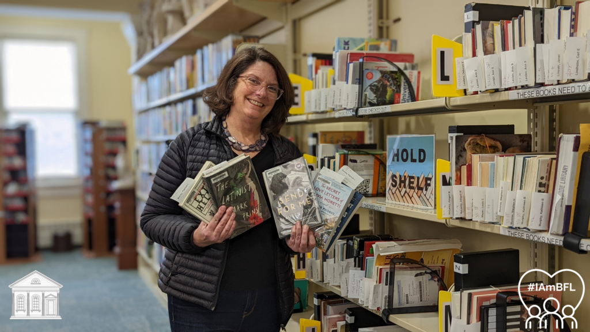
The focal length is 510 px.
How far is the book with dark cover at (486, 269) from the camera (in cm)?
166.3
